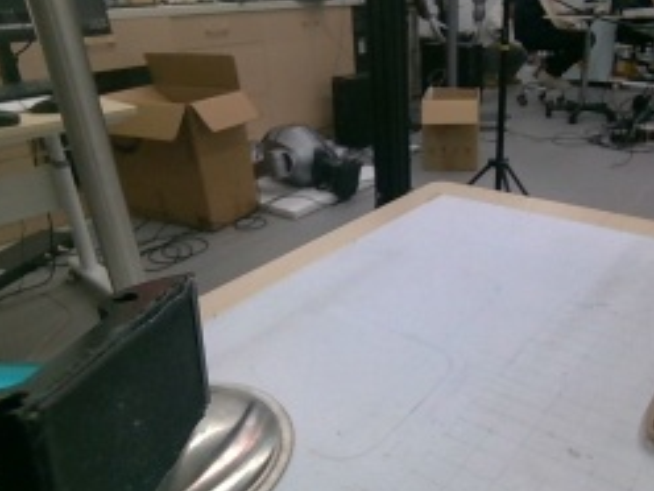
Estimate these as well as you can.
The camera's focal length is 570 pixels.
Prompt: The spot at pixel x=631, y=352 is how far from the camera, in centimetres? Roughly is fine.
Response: About 44 cm.

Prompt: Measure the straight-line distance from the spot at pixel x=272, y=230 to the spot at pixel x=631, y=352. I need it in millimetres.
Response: About 1959 mm.

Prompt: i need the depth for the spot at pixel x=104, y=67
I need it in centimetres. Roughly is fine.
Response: About 248 cm.

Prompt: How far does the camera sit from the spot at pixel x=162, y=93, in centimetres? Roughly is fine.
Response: About 250 cm.

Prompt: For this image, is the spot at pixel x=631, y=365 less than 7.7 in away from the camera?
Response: No.

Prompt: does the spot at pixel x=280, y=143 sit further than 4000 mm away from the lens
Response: No.

